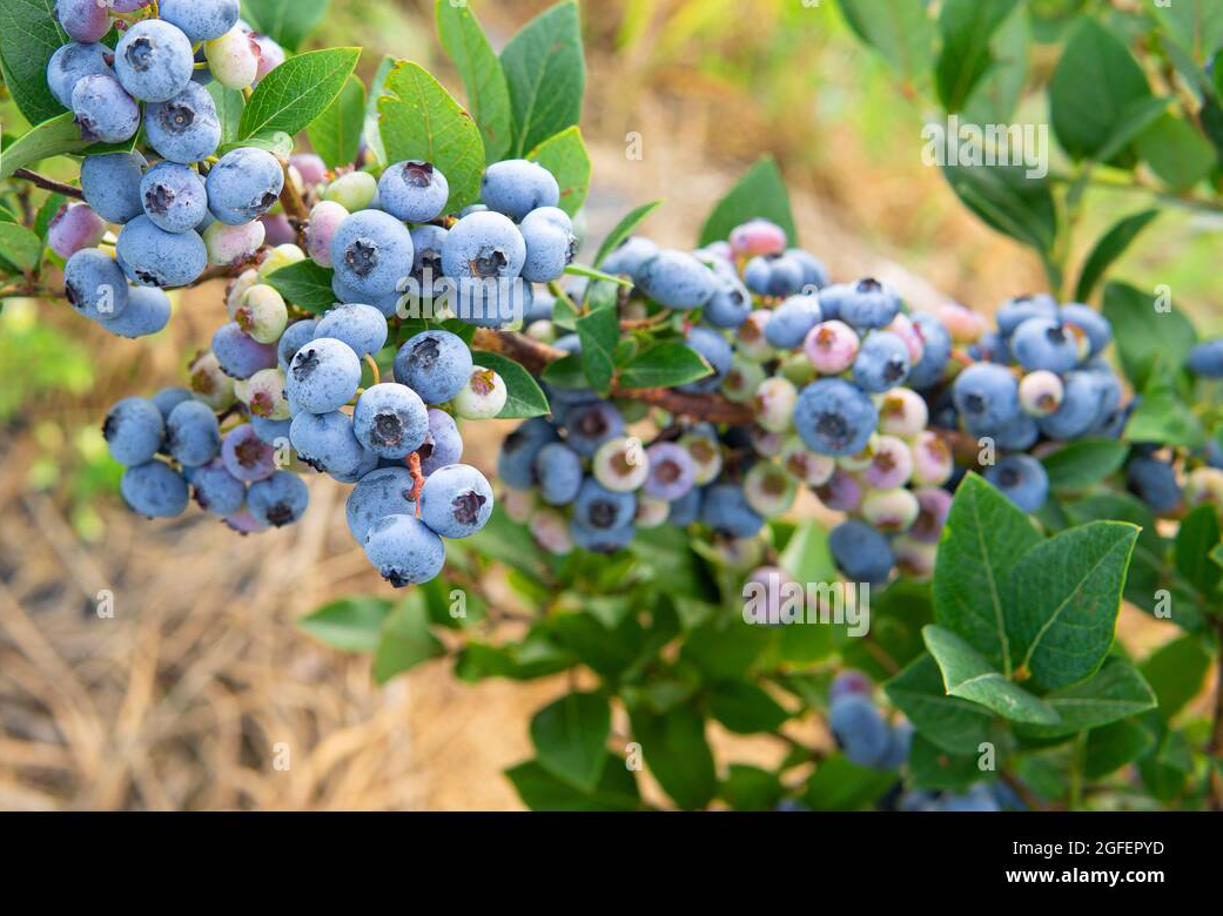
Estimate the true distance between the ripe blue blueberry at <159, 255> and point <249, 126>. Answer in a sentence. Answer: distance from the ripe blue blueberry at <159, 255> to point <249, 126> is roughly 3.0 centimeters
What's the depth to point <1097, 570>? Answer in a sentence. Answer: The picture puts point <1097, 570> at a depth of 33.6 centimeters.
Let me know the depth of the ripe blue blueberry at <159, 255>. Answer in a sentence. Answer: Along the camera's viewing axis, the ripe blue blueberry at <159, 255> is 29.3 centimeters out.
Tell me: point <586, 430> or the green leaf at <29, 17>, which is nearer the camera? Answer in a sentence. Answer: Of point <586, 430> and the green leaf at <29, 17>, the one in front from the camera's view is the green leaf at <29, 17>.
